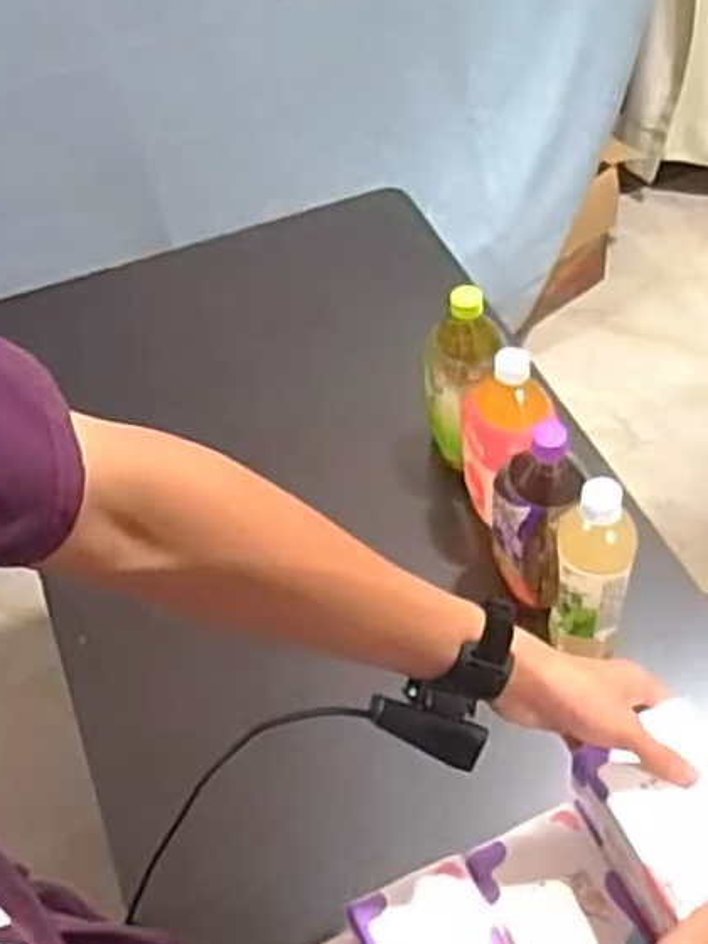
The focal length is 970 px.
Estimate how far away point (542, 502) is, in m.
0.844
